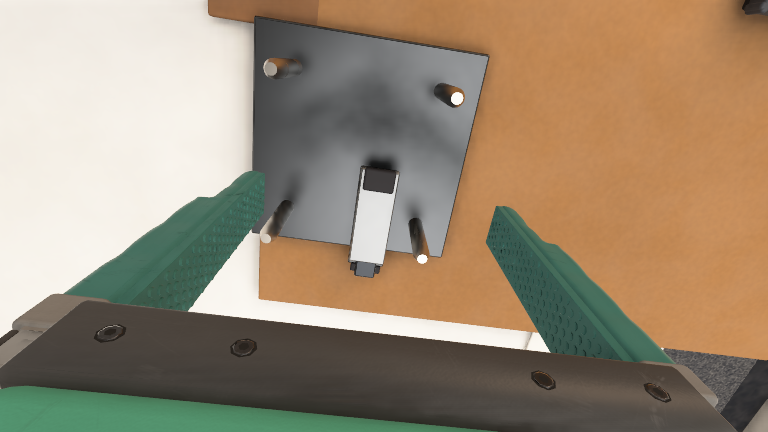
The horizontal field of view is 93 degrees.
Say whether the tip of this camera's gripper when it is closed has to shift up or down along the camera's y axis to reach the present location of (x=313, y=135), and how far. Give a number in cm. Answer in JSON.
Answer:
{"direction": "up", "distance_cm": 5.9}

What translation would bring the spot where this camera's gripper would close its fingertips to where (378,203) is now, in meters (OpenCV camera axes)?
(-0.002, -0.006, 0.082)

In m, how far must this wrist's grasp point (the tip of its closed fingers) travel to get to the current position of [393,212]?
0.10

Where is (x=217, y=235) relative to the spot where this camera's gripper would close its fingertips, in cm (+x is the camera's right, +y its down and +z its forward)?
(-6.2, 1.1, -6.7)

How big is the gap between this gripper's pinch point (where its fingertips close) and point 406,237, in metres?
0.12

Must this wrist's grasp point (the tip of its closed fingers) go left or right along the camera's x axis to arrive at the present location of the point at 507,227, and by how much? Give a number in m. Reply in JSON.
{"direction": "right", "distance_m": 0.065}

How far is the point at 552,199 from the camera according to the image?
31.7cm

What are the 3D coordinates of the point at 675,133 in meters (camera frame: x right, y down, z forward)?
(0.235, -0.066, 0.295)

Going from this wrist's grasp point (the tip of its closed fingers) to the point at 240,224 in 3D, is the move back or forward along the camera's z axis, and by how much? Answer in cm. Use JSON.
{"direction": "back", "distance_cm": 3.9}

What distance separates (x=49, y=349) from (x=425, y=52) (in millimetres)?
261

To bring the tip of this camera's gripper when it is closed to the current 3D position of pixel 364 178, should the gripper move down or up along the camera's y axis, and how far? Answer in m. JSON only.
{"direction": "up", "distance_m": 0.024}

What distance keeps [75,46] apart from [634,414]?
1.271ft

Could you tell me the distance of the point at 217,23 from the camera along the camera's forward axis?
0.894 ft

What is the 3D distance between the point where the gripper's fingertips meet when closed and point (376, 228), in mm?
92

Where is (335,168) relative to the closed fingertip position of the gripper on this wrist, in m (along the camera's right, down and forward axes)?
(-0.037, -0.035, 0.089)

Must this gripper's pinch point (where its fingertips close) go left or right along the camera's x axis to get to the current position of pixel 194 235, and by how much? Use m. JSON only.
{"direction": "left", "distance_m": 0.063}

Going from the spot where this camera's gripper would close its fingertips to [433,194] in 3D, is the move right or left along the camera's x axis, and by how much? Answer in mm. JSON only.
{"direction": "right", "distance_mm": 44}

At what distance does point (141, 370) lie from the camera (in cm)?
6.1

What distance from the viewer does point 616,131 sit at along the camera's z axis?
0.29 m

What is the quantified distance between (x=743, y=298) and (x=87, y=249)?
2.070 ft
